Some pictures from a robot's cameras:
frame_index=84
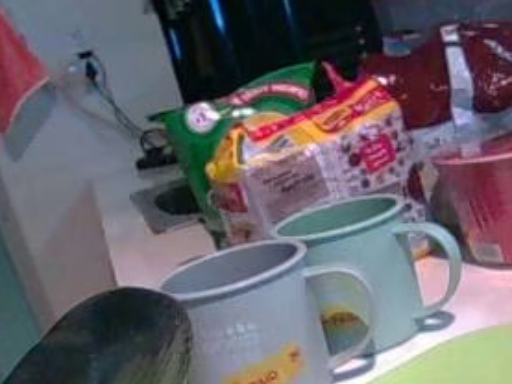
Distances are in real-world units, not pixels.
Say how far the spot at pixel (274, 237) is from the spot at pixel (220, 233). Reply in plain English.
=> From the spot at pixel (274, 237) to the spot at pixel (220, 233) it is 20.0 cm.
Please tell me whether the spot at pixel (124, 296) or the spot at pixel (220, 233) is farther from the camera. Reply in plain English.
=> In terms of distance to the camera, between the spot at pixel (124, 296) and the spot at pixel (220, 233) the larger belongs to the spot at pixel (220, 233).
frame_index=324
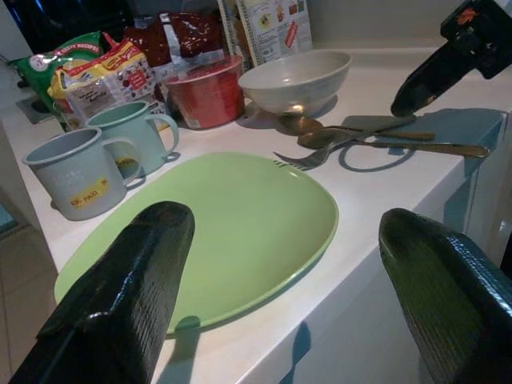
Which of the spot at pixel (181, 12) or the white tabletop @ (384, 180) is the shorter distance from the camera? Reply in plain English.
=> The nearer to the camera, of the spot at pixel (181, 12) and the white tabletop @ (384, 180), is the white tabletop @ (384, 180).
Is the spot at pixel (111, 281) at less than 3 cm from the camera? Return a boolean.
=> false
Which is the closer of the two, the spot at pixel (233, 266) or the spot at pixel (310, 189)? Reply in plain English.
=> Depth-wise, of the spot at pixel (233, 266) and the spot at pixel (310, 189), the nearer is the spot at pixel (233, 266).
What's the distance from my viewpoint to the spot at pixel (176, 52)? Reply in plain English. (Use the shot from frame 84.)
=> Along the camera's viewing axis, the spot at pixel (176, 52) is 83.5 cm out.
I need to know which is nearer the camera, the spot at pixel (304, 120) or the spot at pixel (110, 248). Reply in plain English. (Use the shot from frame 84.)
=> When the spot at pixel (304, 120) and the spot at pixel (110, 248) are compared by distance to the camera, the closer is the spot at pixel (304, 120).
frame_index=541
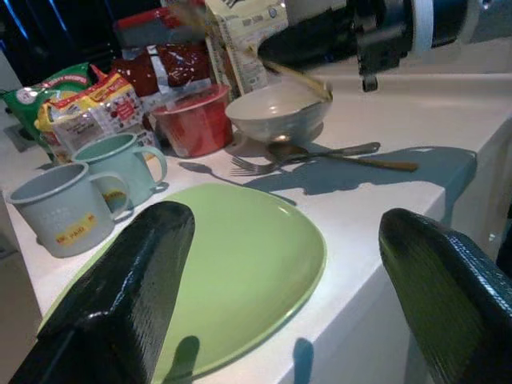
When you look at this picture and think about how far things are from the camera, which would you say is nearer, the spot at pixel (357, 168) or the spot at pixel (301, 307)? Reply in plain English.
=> Out of the spot at pixel (357, 168) and the spot at pixel (301, 307), closest to the camera is the spot at pixel (301, 307).
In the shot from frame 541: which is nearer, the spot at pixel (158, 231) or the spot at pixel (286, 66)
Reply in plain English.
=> Of the two, the spot at pixel (158, 231) and the spot at pixel (286, 66), the one nearest the camera is the spot at pixel (158, 231).
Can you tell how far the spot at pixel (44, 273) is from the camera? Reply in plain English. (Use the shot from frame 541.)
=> The range from the camera to the spot at pixel (44, 273) is 32.9 cm.
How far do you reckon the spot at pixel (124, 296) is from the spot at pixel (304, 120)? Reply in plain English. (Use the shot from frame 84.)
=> The distance separating the spot at pixel (124, 296) and the spot at pixel (304, 120) is roughly 48.5 cm.
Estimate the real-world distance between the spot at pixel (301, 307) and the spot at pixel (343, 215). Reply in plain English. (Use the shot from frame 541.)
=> In the real scene, the spot at pixel (301, 307) and the spot at pixel (343, 215) are separated by 10.9 cm, point to point.
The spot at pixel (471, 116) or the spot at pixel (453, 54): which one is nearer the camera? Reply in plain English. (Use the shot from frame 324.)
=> Depth-wise, of the spot at pixel (471, 116) and the spot at pixel (453, 54), the nearer is the spot at pixel (453, 54).
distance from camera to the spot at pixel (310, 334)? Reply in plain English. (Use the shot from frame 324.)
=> The spot at pixel (310, 334) has a depth from the camera of 21.3 cm.
